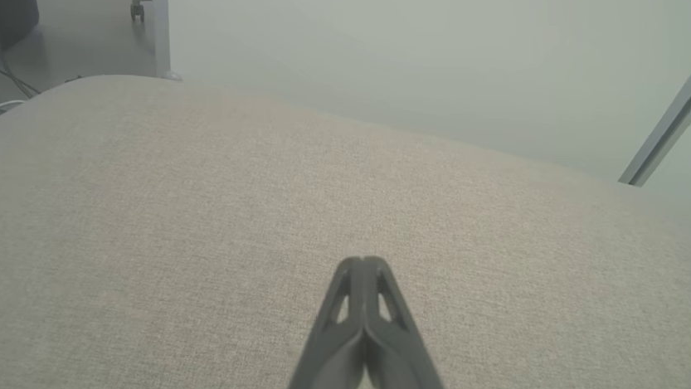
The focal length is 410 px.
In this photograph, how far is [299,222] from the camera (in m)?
0.319

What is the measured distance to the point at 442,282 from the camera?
0.294m

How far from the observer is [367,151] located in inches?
17.77

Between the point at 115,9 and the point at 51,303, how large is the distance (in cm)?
236.4

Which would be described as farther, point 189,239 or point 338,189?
point 338,189

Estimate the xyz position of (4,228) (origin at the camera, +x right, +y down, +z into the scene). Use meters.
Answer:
(-0.223, 0.022, 0.270)

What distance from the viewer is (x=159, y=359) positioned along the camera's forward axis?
214 mm

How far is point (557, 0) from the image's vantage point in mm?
739

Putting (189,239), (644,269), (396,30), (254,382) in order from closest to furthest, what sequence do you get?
(254,382) < (189,239) < (644,269) < (396,30)

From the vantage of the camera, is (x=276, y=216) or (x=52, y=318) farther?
(x=276, y=216)

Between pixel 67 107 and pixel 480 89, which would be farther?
pixel 480 89

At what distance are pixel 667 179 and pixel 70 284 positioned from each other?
112.3 cm

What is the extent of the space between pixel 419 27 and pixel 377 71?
11.5 centimetres

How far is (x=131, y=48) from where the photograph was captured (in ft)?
5.949

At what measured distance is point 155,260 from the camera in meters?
0.266

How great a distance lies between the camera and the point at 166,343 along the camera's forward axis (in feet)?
0.725

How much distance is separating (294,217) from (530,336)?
7.72 inches

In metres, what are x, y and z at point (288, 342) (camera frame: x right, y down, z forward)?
(-0.034, 0.088, 0.233)

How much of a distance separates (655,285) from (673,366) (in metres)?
0.091

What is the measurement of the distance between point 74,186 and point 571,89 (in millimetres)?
856

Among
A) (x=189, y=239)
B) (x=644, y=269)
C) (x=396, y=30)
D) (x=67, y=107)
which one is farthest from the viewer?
(x=396, y=30)

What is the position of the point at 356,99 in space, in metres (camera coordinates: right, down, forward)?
(0.025, -0.199, 0.885)

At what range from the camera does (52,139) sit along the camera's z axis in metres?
0.369
